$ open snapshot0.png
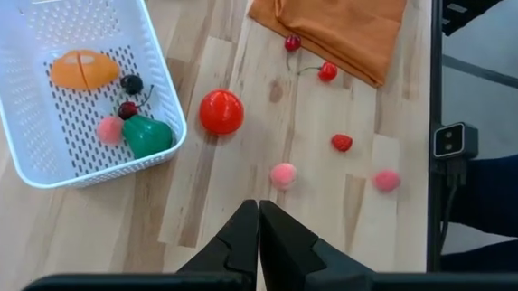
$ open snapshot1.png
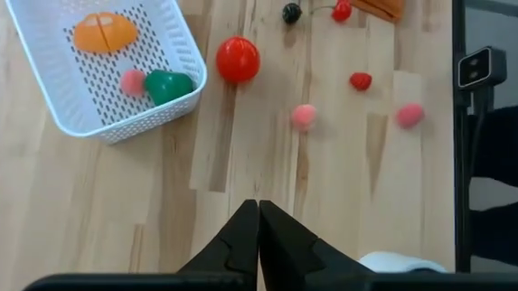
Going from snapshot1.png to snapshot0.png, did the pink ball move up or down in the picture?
down
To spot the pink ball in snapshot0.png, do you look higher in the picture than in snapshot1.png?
no
